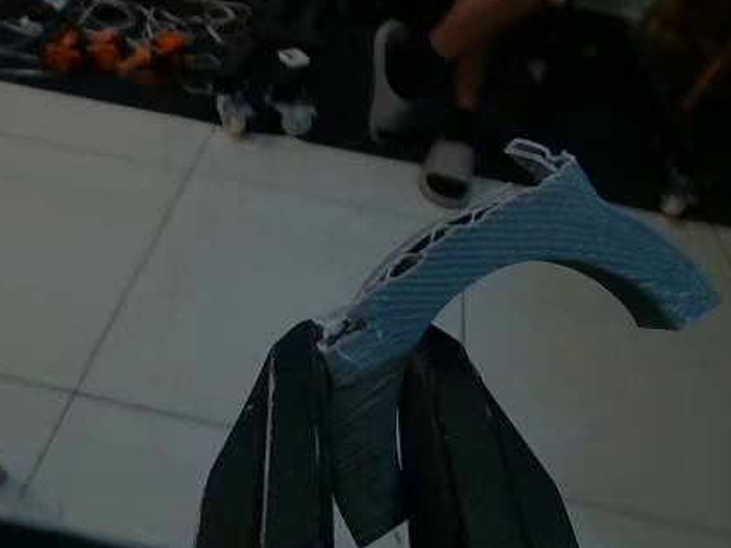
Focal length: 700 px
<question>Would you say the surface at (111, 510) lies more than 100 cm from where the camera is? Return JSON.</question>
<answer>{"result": false}</answer>
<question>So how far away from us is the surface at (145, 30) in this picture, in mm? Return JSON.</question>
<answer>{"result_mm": 1654}</answer>
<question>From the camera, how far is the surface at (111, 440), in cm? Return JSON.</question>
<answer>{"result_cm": 92.0}</answer>
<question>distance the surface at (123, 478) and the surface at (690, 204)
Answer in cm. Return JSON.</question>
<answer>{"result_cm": 116.7}</answer>
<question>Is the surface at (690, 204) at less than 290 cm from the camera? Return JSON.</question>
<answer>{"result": true}</answer>
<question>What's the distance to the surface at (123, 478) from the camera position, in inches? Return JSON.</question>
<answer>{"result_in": 35.0}</answer>
